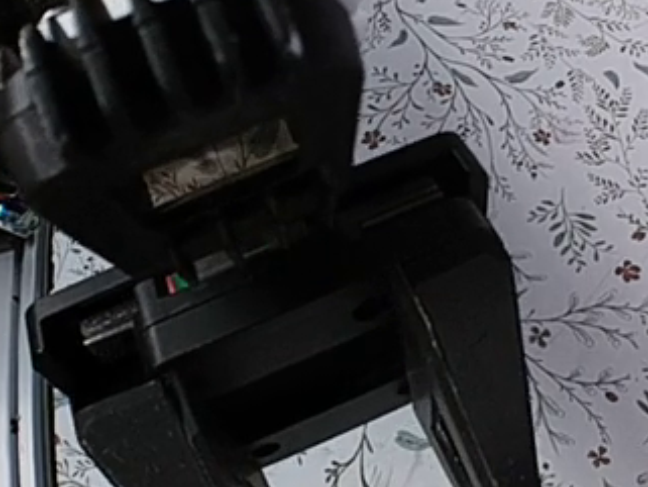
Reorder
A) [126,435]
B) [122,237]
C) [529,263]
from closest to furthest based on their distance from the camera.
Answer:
[122,237] → [126,435] → [529,263]

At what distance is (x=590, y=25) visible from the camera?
0.56m

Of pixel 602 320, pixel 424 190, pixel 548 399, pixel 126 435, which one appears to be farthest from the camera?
pixel 602 320

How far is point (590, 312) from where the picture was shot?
1.325 feet

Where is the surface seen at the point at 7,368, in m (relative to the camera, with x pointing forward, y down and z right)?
(0.424, 0.083, -0.213)

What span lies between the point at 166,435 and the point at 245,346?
0.076 feet

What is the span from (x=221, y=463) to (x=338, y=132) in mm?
74

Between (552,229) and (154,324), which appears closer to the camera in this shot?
(154,324)

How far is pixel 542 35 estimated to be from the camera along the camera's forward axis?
56.0 centimetres

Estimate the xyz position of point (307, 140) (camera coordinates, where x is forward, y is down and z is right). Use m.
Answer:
(0.089, -0.013, -0.002)

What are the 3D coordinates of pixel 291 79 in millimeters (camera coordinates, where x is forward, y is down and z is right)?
(70, -17, -3)

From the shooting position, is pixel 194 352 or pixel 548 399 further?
pixel 548 399

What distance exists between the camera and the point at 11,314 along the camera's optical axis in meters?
0.45

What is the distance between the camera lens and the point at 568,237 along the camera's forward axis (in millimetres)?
437

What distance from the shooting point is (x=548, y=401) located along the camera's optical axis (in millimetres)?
374

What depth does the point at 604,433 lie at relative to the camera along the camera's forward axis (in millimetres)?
358

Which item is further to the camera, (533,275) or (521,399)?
(533,275)

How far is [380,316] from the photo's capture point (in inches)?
5.47

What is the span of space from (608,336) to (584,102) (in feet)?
0.68

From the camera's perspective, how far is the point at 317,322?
13.4 cm

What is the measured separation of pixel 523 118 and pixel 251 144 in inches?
18.10

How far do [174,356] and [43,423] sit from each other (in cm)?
32.7

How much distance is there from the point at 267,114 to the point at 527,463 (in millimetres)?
81
